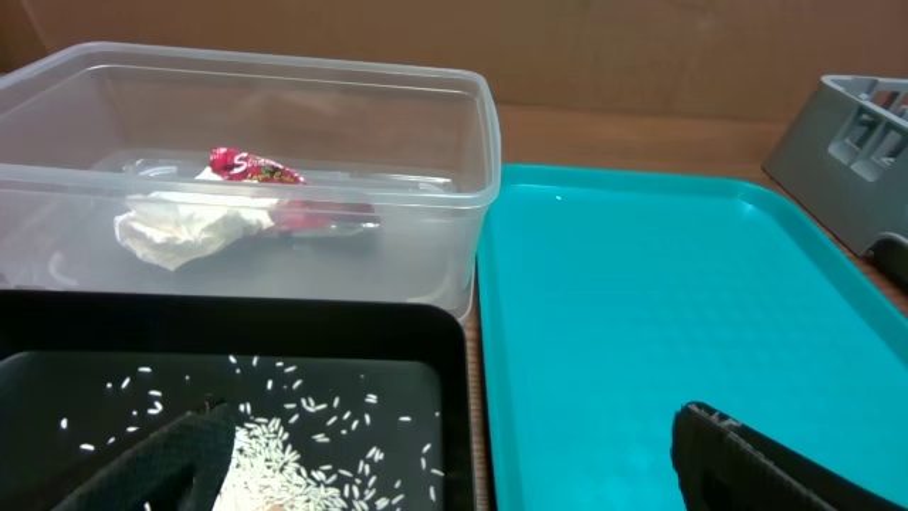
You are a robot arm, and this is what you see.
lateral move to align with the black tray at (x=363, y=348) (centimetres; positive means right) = -5.3
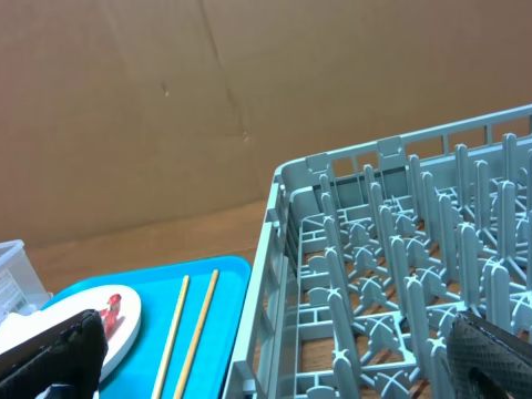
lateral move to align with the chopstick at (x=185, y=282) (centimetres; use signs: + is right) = -11.6
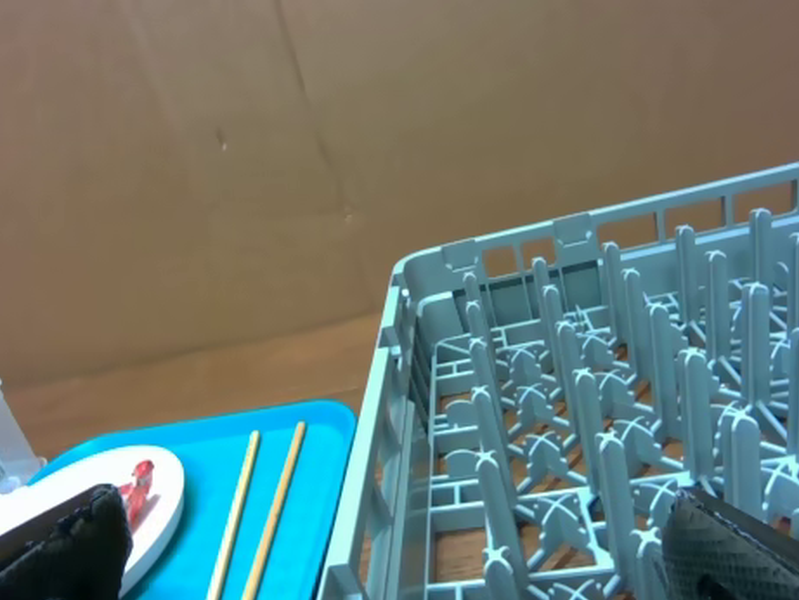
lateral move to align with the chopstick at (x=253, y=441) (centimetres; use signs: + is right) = -11.7
